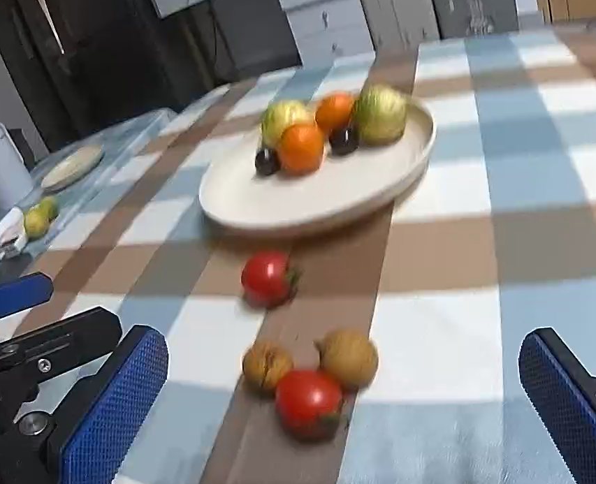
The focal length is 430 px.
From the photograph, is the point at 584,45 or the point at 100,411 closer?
the point at 100,411

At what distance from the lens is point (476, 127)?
0.33 m

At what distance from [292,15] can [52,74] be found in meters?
1.68

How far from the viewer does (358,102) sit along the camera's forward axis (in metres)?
0.34

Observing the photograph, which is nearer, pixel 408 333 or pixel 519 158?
pixel 408 333

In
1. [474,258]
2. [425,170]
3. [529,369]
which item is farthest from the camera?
[425,170]

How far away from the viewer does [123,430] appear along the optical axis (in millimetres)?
84

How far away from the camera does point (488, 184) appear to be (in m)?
0.27

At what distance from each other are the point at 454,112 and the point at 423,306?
22.9 centimetres

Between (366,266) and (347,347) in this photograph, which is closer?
(347,347)

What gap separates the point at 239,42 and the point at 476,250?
7.816 ft

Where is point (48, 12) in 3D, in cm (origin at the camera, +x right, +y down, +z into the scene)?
(-154.5, -132.5, 198.4)

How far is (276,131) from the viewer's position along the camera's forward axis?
0.37 metres

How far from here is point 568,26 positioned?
1.72 metres

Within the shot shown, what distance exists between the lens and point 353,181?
0.32 m

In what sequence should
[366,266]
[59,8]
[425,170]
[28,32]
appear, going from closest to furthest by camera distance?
1. [366,266]
2. [425,170]
3. [59,8]
4. [28,32]

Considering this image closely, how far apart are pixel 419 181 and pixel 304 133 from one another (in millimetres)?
99

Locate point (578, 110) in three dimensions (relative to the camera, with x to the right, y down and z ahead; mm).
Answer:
(238, -111, 298)

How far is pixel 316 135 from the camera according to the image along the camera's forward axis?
336 millimetres

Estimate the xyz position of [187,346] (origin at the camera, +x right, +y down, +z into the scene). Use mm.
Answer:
(-68, 64, 250)

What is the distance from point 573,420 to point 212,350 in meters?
0.20

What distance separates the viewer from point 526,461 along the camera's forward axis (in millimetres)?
132

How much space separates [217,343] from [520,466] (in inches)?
6.84
